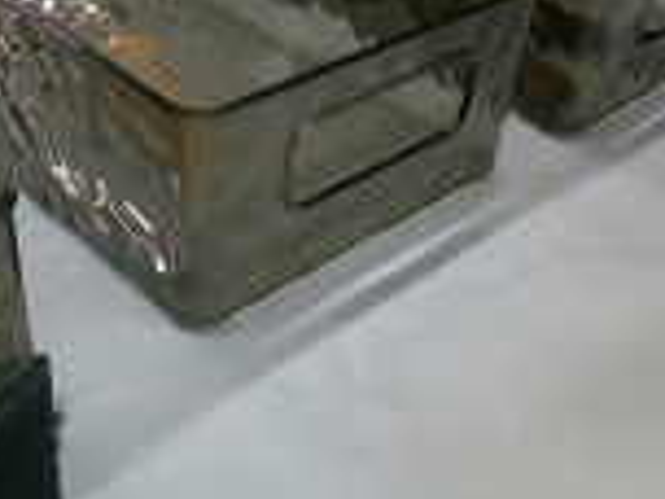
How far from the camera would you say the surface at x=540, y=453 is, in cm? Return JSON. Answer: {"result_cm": 26.3}
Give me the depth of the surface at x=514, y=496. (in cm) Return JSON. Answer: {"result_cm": 25.0}
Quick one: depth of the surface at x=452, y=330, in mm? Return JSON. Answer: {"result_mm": 300}
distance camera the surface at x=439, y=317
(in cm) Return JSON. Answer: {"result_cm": 30.4}
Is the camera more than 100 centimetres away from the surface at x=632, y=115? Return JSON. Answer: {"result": false}
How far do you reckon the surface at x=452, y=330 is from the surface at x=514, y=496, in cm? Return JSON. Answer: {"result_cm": 6.5}
